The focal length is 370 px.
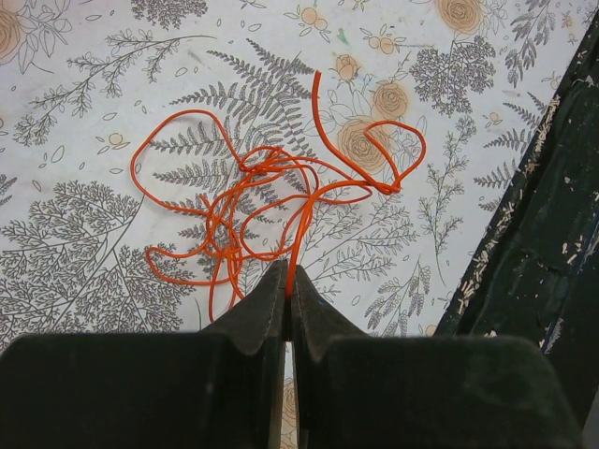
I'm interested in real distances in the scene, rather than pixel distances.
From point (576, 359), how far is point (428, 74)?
248 millimetres

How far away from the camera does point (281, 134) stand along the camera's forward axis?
0.24m

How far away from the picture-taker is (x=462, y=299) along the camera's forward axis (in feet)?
0.87

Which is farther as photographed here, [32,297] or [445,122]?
[445,122]

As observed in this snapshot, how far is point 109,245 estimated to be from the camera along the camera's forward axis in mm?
209

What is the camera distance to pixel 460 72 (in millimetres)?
283

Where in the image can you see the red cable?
(265, 166)

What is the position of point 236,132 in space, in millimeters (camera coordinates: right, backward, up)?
(-36, -234, 61)

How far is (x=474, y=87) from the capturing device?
0.28 metres

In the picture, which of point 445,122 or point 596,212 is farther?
point 596,212

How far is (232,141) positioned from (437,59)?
17.3 centimetres

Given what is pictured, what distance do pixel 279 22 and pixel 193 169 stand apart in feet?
0.39

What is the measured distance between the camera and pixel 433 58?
0.28 metres

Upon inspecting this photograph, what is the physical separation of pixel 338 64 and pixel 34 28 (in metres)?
0.19

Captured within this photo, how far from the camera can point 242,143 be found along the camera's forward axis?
0.770 ft

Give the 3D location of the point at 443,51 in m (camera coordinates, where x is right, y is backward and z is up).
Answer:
(0.117, -0.281, 0.136)

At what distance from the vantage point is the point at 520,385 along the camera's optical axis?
1.23 inches
